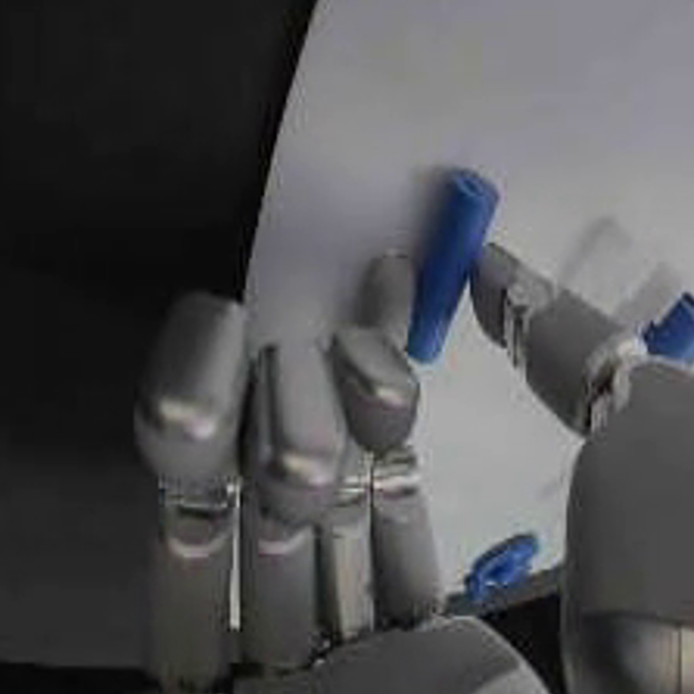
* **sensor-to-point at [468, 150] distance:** 10.6 centimeters
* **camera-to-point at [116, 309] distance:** 12.5 centimeters
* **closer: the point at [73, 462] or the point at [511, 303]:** The point at [511, 303]
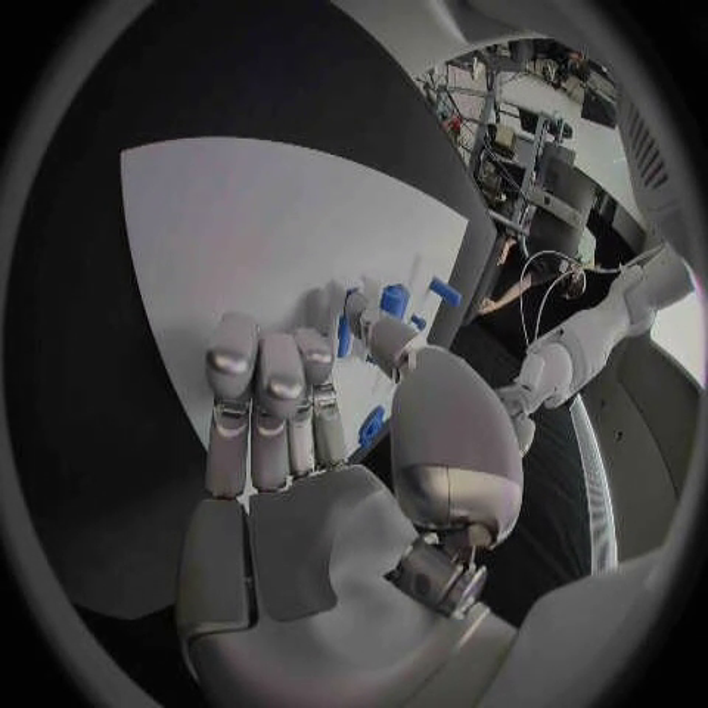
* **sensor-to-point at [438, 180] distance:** 16.7 centimeters
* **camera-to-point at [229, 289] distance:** 8.9 centimeters
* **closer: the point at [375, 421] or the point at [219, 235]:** The point at [219, 235]
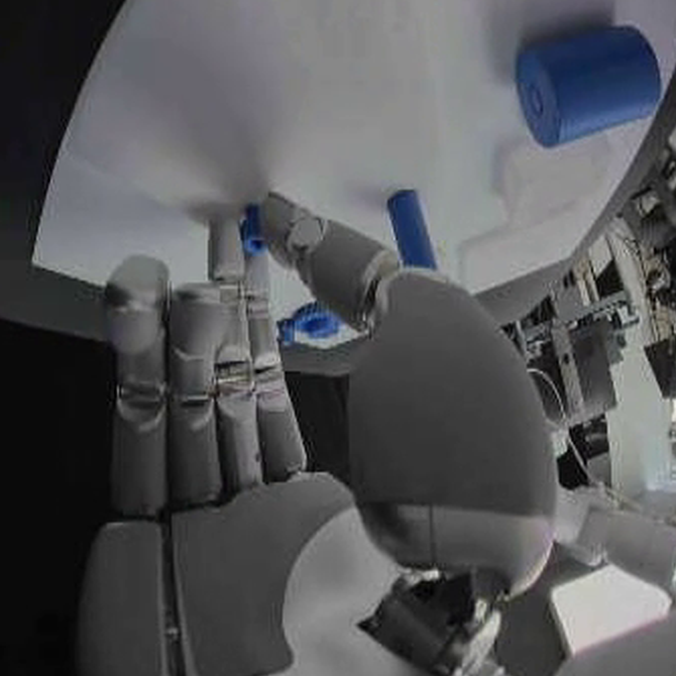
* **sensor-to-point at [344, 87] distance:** 7.9 centimeters
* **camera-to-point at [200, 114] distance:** 7.1 centimeters
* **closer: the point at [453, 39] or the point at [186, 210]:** The point at [453, 39]
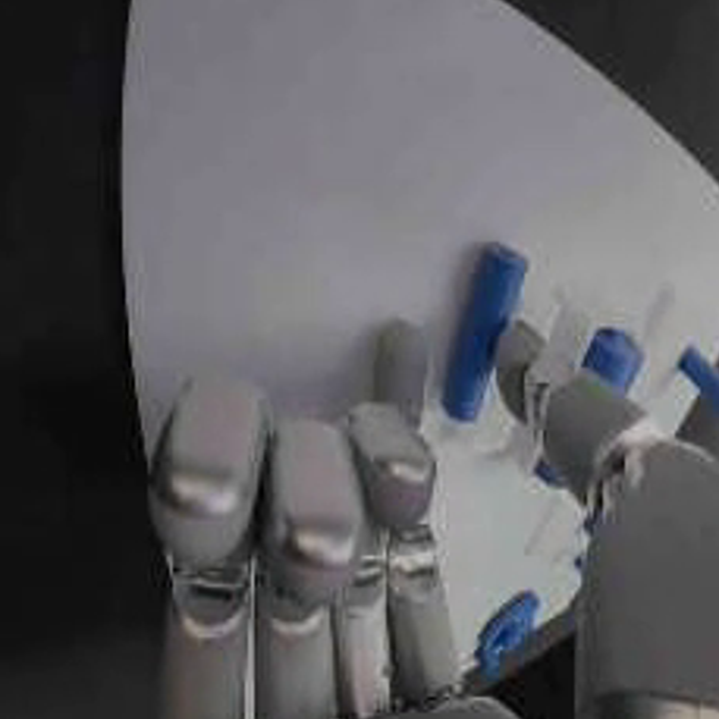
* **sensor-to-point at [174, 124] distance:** 8.6 centimeters
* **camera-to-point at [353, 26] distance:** 8.9 centimeters
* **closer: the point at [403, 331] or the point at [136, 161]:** The point at [136, 161]
